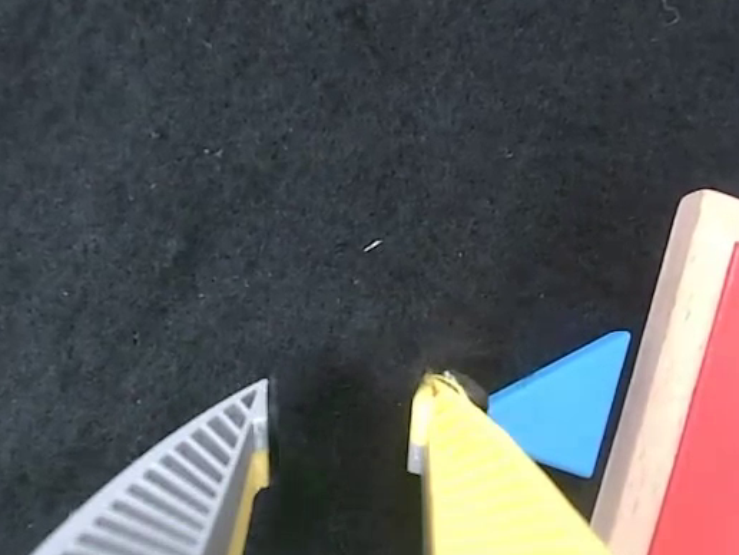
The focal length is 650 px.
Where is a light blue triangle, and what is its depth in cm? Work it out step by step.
Pixel: (566, 403)
Edge pixels: (517, 380), (612, 406)
Apparent size = sqrt((612 - 517)^2 + (406 - 380)^2) = 98 px
Real size ≈ 2.1 cm
Depth = focal length * real size / apparent size = 650 * 2.1 / 98 = 13.9 cm
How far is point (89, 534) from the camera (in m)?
0.092
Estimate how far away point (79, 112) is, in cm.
14.2
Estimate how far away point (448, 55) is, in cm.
15.1
